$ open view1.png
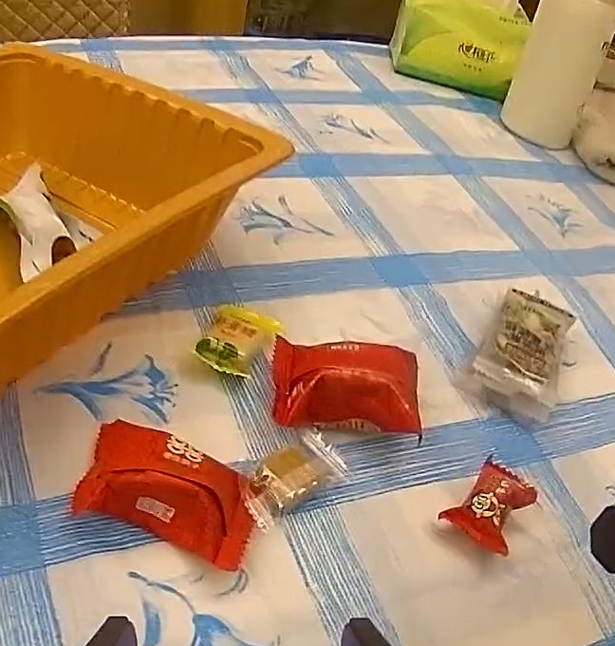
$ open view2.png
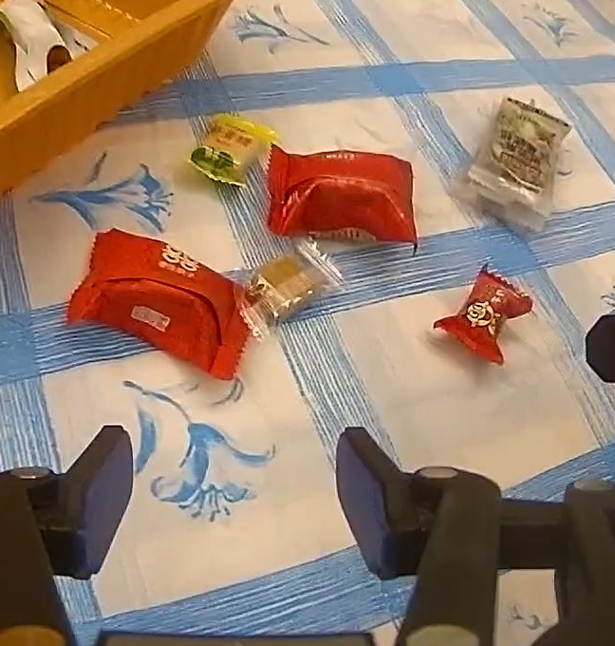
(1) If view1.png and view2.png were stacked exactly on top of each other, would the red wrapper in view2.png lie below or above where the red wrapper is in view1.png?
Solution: Above
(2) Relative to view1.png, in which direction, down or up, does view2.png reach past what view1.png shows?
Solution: Down
